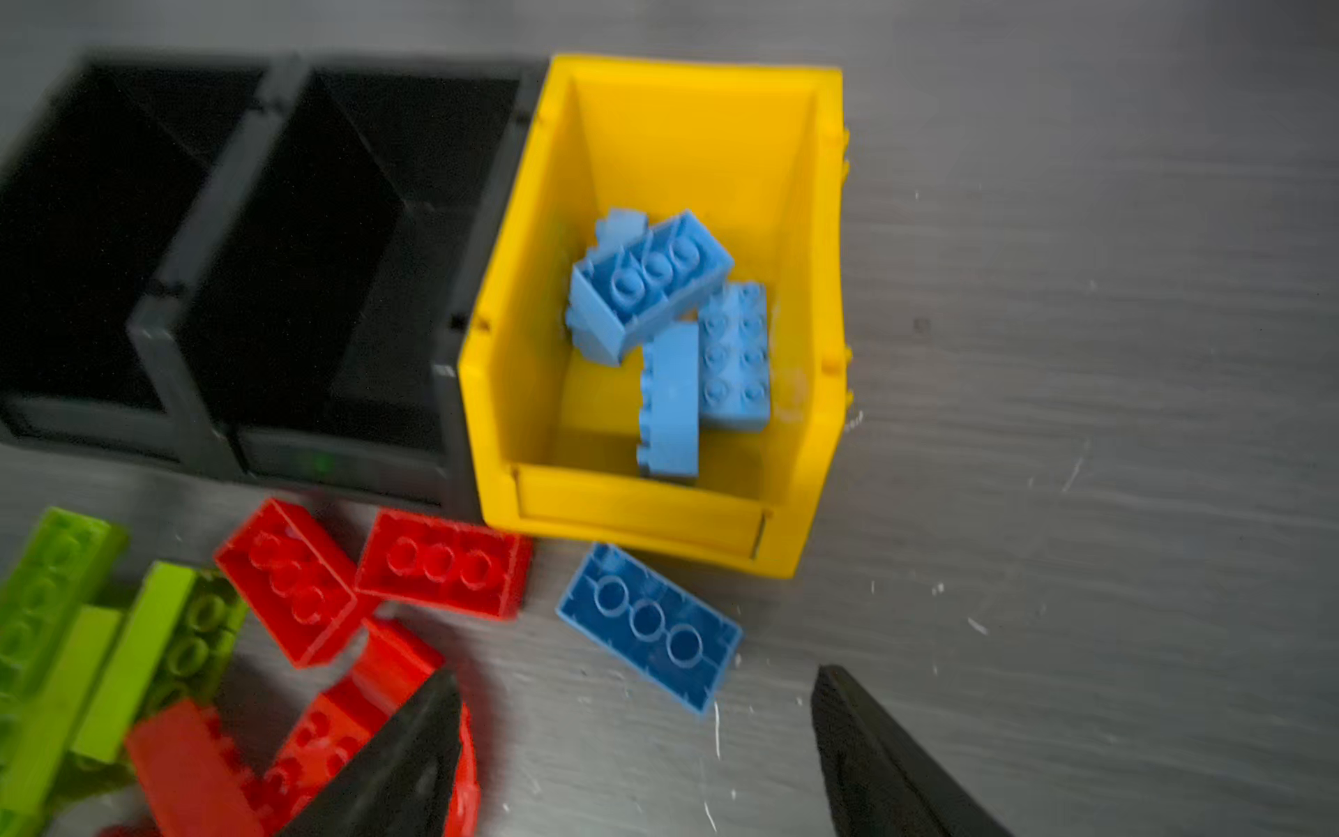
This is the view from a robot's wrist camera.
### Reading the image line by line, starting at the top like a page of text, which of the light-blue plastic brick at column 634, row 289 or the blue brick at column 625, row 605 comes later?
the blue brick

### Suppose the robot's fingers can barely span the yellow plastic bin at column 722, row 141. Would they span the blue brick at column 625, row 605?
yes

### Which should you avoid if you want the smaller object, the blue brick at column 625, row 605 or the yellow plastic bin at column 722, row 141?
the yellow plastic bin

